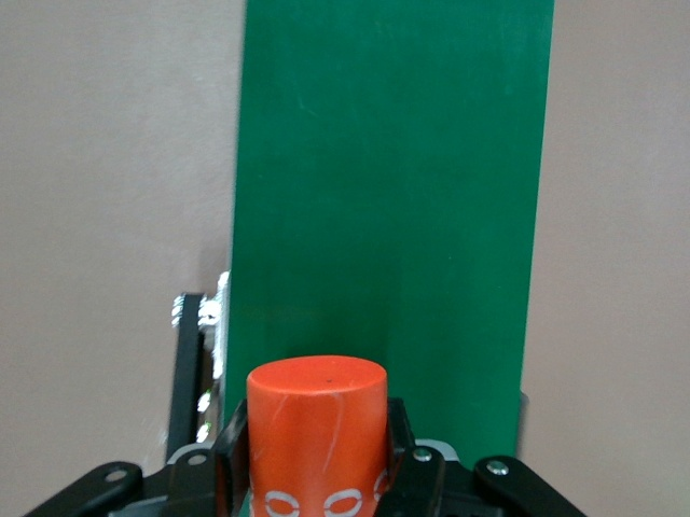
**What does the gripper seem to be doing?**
Holding an orange cylinder

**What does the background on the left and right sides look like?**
A plain beige surface

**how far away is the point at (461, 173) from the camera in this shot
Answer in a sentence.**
The estimated depth of the point at (461, 173) from the camera is 204 millimeters.

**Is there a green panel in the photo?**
Yes, there is

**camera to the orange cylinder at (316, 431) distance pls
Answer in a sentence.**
The estimated depth of the orange cylinder at (316, 431) from the camera is 112 millimeters.

